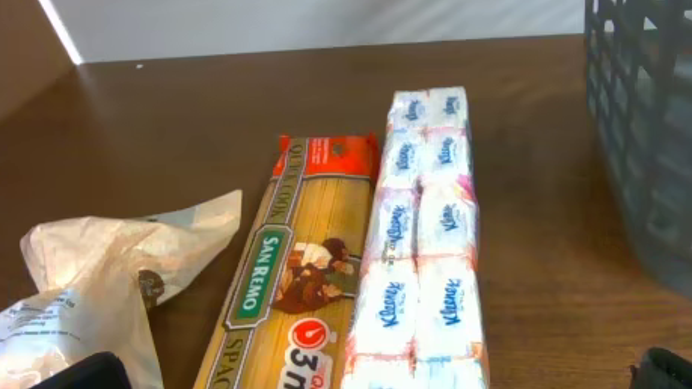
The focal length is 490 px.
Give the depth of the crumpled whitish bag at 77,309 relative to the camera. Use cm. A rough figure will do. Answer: 25 cm
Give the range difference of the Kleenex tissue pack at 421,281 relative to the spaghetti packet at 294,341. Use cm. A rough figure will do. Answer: -3 cm
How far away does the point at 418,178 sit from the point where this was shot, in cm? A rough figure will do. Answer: 27 cm
